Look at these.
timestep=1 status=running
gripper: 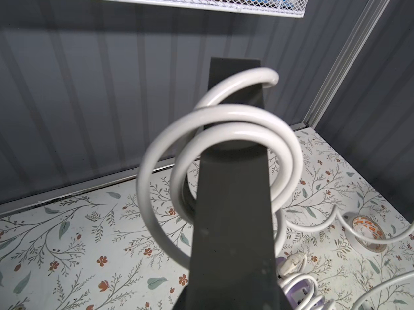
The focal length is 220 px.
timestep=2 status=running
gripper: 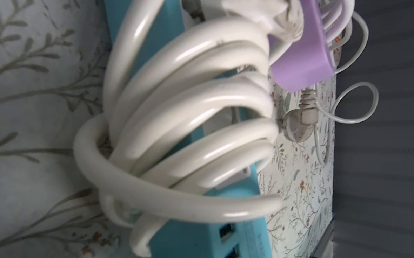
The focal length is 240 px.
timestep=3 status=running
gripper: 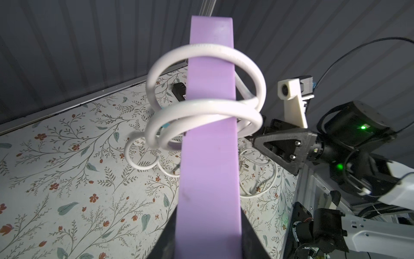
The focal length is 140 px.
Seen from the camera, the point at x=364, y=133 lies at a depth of 21.6 cm.
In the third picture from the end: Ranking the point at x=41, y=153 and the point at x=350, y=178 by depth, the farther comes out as the point at x=350, y=178.
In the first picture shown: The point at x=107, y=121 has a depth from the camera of 45.3 cm.
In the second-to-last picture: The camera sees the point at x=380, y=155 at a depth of 53.0 cm.
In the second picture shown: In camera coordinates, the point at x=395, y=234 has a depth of 50.9 cm.
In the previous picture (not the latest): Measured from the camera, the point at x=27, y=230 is 8.1 cm away.
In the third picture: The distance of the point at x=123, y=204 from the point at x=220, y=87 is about 37.8 cm.
